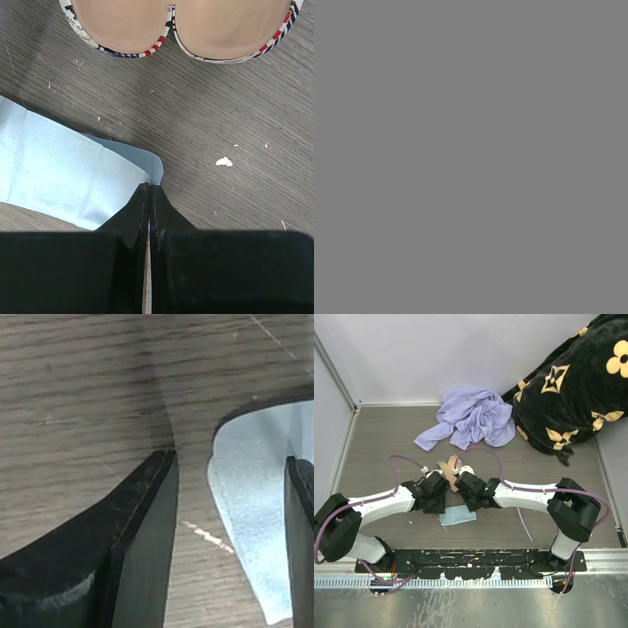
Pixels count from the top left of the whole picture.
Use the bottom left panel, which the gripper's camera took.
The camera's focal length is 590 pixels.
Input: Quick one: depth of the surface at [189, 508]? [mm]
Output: 162 mm or so.
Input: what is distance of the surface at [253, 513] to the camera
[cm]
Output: Around 16.3 cm.
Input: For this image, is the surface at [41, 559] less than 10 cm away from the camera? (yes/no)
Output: Yes.
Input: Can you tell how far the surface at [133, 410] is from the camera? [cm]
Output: The surface at [133, 410] sits about 14.4 cm away.
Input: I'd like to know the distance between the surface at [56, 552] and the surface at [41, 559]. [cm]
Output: approx 0.3 cm
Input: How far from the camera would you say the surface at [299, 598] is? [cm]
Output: 11.5 cm.
